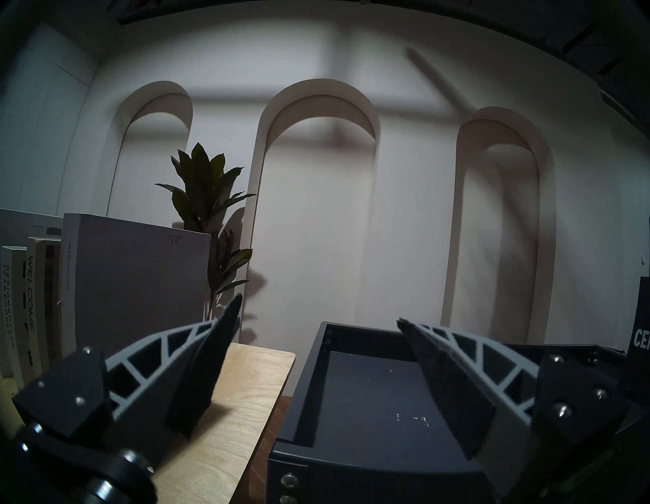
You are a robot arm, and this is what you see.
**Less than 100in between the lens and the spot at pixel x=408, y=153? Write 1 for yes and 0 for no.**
1

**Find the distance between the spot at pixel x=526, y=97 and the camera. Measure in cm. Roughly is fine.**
roughly 146cm

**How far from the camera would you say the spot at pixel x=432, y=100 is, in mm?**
roughly 1501mm

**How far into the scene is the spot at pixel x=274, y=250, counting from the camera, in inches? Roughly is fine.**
roughly 68in

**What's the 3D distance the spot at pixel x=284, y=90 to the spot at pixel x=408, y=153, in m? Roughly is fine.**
roughly 0.93m

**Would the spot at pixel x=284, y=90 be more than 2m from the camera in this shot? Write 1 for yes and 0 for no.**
0

